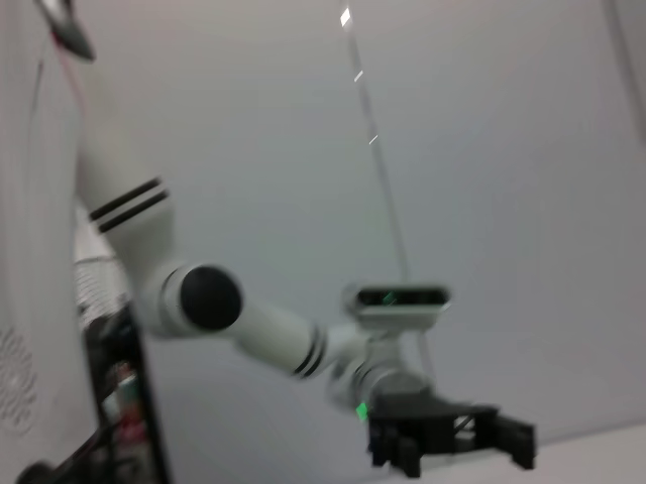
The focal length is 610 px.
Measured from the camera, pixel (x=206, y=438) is 36.3 inches away.
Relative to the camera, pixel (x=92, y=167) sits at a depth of 19.3 inches.
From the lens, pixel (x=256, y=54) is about 36.6 inches away.
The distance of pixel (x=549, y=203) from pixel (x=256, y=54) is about 19.6 inches.
